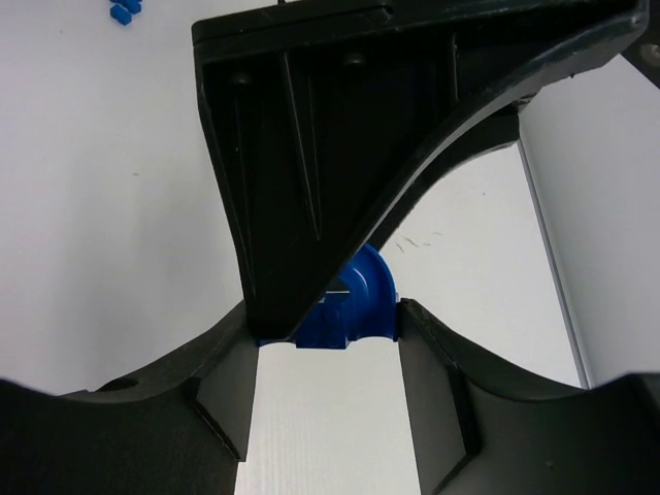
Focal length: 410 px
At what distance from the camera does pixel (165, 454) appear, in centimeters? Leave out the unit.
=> 6.4
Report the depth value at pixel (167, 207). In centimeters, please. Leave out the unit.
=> 34.2
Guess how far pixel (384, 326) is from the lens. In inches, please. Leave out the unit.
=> 5.5
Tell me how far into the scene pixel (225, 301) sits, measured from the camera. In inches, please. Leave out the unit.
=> 13.3
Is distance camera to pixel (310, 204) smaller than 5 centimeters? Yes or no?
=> No.
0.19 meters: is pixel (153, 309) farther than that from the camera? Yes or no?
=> Yes.
